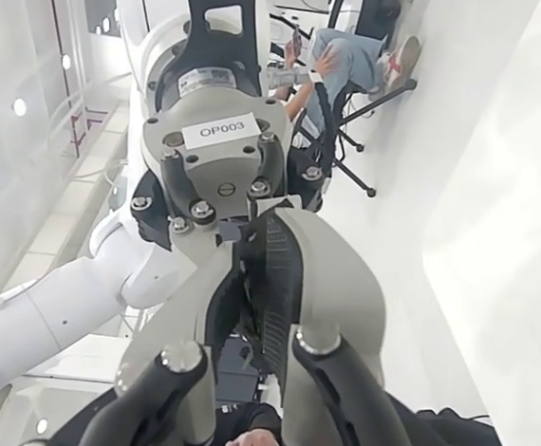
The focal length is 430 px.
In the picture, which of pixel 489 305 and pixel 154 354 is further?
pixel 489 305

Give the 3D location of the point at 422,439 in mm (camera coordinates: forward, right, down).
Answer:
(75, 27, 39)

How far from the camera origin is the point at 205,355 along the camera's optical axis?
85 mm

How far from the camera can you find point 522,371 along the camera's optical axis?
33.2 cm

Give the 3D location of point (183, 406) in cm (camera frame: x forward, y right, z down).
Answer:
(7.8, -1.7, 3.5)

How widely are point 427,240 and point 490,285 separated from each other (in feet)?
0.463

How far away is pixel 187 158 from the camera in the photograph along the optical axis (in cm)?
19.1

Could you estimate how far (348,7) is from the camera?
2691mm

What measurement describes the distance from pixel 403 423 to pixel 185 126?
0.159m

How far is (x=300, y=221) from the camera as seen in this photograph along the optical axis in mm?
115

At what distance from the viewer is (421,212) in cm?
212.2

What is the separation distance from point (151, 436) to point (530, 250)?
353 millimetres

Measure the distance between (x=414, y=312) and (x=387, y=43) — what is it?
66.11 inches

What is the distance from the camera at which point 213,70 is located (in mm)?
218

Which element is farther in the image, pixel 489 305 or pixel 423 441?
pixel 489 305

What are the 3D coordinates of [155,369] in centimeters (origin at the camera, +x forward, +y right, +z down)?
(8.2, -2.3, 2.9)

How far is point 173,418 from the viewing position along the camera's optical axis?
0.077 metres

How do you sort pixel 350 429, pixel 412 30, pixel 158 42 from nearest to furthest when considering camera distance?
pixel 350 429 < pixel 158 42 < pixel 412 30

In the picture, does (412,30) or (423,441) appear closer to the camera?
(423,441)

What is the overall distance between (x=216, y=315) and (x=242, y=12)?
0.533 feet

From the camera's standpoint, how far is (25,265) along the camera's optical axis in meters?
5.101

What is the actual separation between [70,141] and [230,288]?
6620mm

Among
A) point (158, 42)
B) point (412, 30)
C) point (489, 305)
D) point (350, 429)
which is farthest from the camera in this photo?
point (412, 30)
